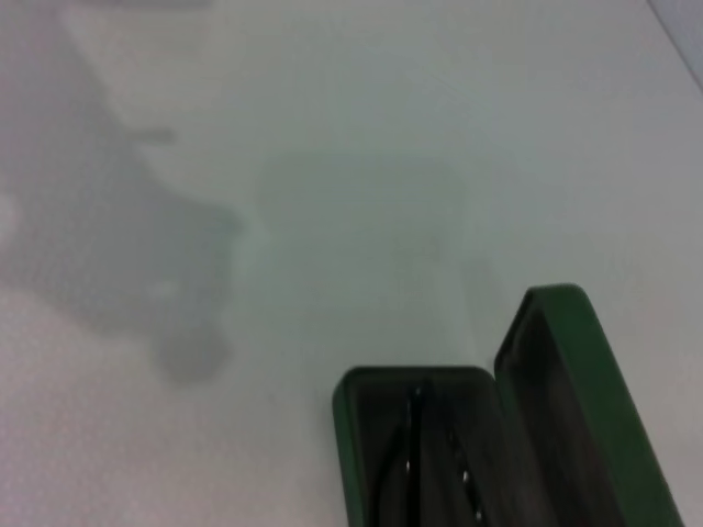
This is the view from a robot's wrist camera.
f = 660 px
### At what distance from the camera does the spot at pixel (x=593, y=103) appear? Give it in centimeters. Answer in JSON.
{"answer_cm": 43.4}

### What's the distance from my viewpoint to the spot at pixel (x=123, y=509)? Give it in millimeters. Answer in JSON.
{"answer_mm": 211}

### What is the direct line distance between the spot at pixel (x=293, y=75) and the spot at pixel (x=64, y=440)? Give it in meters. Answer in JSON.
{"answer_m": 0.215}

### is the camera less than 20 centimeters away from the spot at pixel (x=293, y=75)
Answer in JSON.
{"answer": false}

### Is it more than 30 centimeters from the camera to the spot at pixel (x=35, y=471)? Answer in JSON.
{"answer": false}

